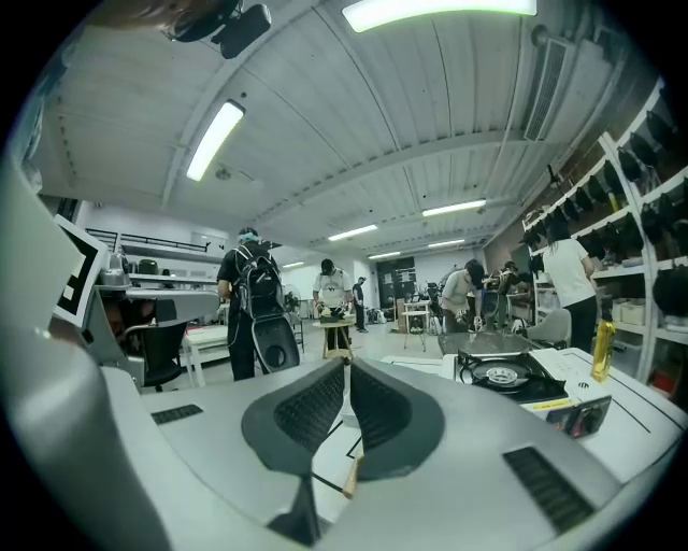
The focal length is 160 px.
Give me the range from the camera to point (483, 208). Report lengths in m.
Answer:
about 2.690 m
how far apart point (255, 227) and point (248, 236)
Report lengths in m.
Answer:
about 2.564 m
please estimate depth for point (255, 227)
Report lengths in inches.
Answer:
about 136.1 in
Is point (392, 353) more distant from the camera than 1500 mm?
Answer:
yep
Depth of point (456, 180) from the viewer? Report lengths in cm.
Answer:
about 242.2 cm
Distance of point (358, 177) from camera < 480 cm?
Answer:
yep
